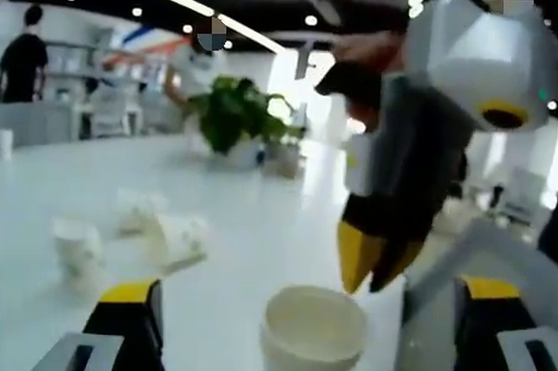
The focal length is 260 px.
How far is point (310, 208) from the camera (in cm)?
63.2
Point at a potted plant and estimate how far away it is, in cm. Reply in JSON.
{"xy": [239, 122], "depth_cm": 75.4}
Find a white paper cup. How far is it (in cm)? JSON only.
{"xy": [314, 329], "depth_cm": 15.7}
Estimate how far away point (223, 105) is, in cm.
72.4
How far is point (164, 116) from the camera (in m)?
2.83
